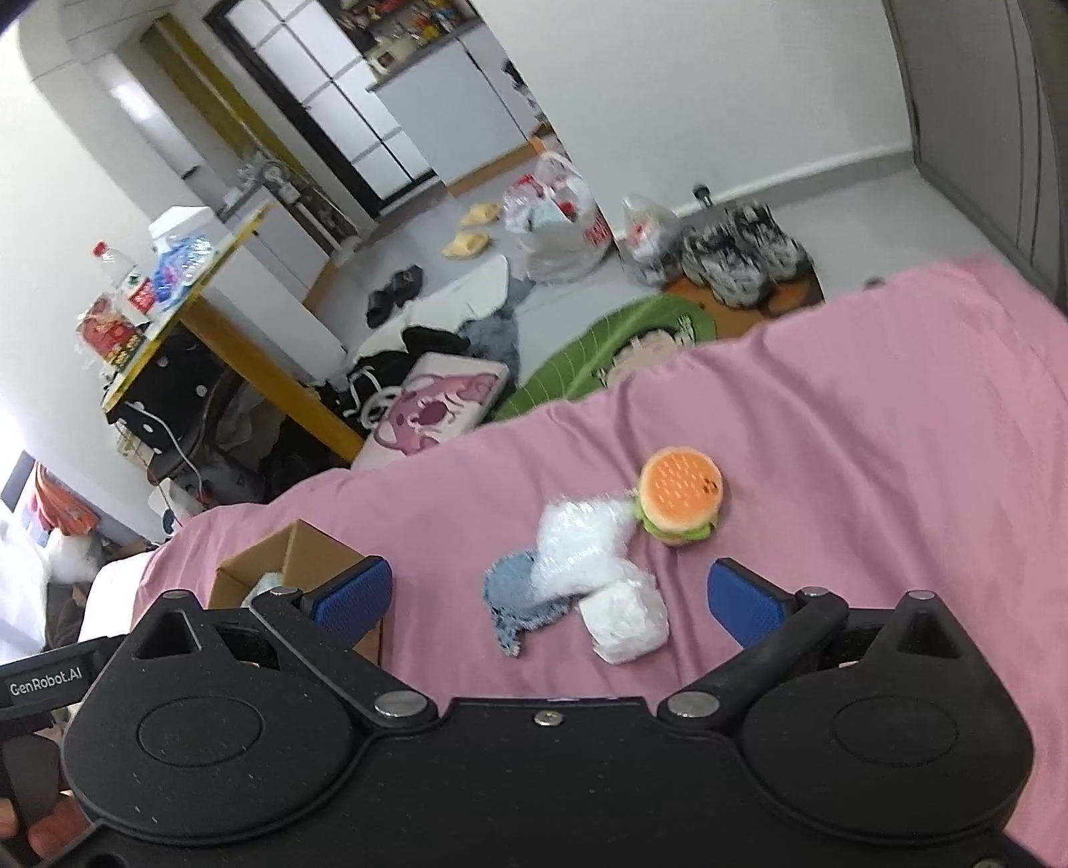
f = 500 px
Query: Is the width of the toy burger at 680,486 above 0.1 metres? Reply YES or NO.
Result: NO
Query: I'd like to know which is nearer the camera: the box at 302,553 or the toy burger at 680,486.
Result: the toy burger
